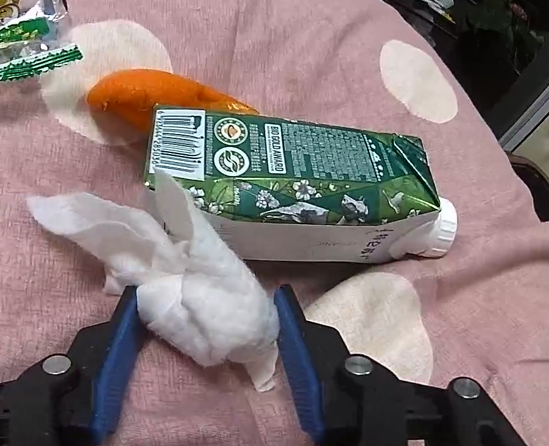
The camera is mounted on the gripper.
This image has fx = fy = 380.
- Estimate how far the surface at (x=55, y=141) lies from the surface at (x=6, y=55) in the physical scene.
- Approximately 0.050 m.
- How far is the surface at (x=55, y=141) from me, looking through this camera?
- Approximately 0.124 m.
- What's the camera depth reading for the surface at (x=404, y=130)?
- Approximately 0.204 m.
- Camera-to-surface at (x=136, y=244) range?
- Approximately 0.107 m.
